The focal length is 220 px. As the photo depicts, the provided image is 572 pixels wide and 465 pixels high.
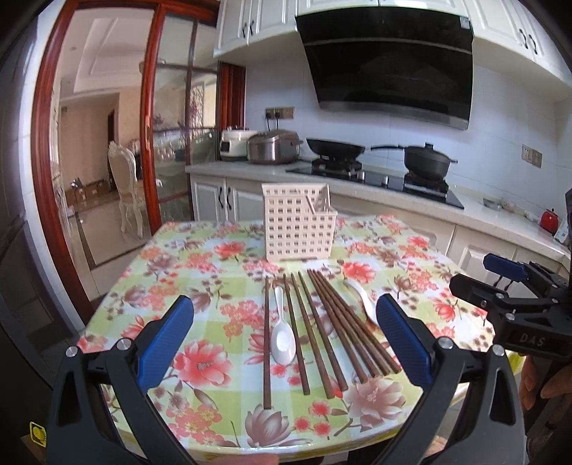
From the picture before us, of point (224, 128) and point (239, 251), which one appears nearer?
point (239, 251)

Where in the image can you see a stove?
(375,175)

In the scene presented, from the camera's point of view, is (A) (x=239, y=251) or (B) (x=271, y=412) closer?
(B) (x=271, y=412)

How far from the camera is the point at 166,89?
1.136 m

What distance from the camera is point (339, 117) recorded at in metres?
1.248

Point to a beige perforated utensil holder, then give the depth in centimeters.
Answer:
[298, 225], 43.7 centimeters

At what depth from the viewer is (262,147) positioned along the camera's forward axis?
1210 mm

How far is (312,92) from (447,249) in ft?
4.168

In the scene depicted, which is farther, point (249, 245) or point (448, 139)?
point (448, 139)

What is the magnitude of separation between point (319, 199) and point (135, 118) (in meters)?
5.181

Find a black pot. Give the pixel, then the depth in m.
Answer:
(427, 162), 0.754 m

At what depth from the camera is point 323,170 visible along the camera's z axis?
41.91 inches

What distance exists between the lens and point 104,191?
158.25 inches

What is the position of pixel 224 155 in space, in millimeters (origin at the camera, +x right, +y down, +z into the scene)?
(-431, -569, 1461)

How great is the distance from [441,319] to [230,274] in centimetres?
40.6

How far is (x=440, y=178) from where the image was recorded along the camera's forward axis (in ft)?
2.538

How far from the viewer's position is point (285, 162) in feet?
4.286

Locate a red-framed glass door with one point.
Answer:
[150, 150]

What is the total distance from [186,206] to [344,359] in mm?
1662

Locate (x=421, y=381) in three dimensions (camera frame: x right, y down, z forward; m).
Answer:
(0.051, 0.055, 0.058)

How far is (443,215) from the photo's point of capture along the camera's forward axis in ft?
2.007
